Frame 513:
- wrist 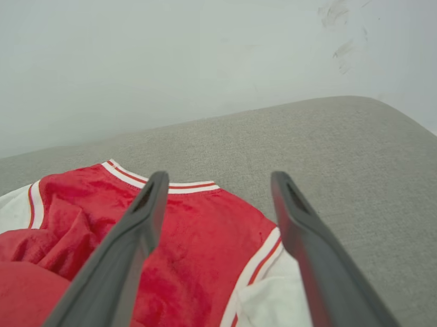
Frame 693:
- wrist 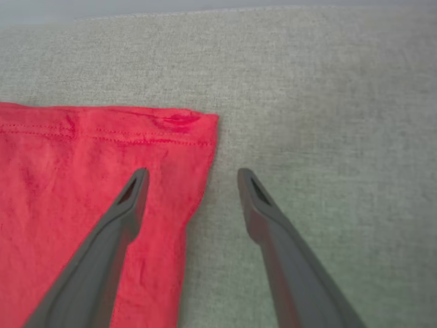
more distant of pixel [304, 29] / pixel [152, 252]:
pixel [304, 29]
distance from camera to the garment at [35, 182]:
138 mm
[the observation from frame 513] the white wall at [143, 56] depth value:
554 mm
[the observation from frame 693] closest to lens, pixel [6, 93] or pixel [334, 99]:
pixel [334, 99]
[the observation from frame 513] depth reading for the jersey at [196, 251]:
228 mm
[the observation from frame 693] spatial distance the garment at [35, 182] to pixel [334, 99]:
203 mm
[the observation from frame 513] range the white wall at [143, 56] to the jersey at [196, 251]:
472 mm
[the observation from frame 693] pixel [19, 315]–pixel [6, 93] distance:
174 mm
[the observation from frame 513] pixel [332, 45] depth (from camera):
570 mm
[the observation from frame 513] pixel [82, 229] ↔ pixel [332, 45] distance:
601 mm
